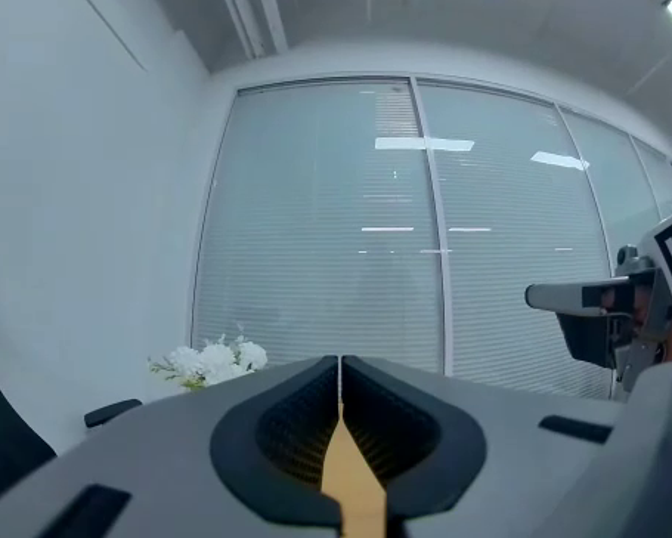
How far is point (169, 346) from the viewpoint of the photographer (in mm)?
863

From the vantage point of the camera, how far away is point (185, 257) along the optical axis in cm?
93.0

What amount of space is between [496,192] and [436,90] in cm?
70.5

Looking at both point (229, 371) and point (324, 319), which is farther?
point (324, 319)

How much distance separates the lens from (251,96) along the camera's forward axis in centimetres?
107.1

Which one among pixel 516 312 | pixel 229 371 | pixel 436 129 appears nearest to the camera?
pixel 229 371

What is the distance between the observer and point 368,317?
33.83 inches

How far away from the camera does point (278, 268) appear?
0.91 metres

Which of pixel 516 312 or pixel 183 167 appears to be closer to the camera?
pixel 516 312

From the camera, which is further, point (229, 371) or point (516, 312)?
point (516, 312)

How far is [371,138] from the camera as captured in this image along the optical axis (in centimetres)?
97.2

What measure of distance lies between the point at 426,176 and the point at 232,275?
974mm

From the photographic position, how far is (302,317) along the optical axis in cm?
87.8

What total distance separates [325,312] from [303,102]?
1.11m

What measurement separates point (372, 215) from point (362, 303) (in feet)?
1.22

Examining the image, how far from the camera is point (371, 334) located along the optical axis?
84.9 cm

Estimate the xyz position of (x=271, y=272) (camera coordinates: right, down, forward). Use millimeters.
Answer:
(-271, 17, 913)

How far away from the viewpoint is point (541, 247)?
0.83 m

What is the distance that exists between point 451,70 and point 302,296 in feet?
5.27

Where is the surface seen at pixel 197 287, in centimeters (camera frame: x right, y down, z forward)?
(-63.1, 9.1, 92.6)

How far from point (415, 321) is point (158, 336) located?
1.11 m

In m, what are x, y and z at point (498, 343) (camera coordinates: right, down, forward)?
(0.674, 0.322, 0.792)

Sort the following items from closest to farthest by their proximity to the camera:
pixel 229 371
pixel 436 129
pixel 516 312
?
pixel 229 371
pixel 516 312
pixel 436 129
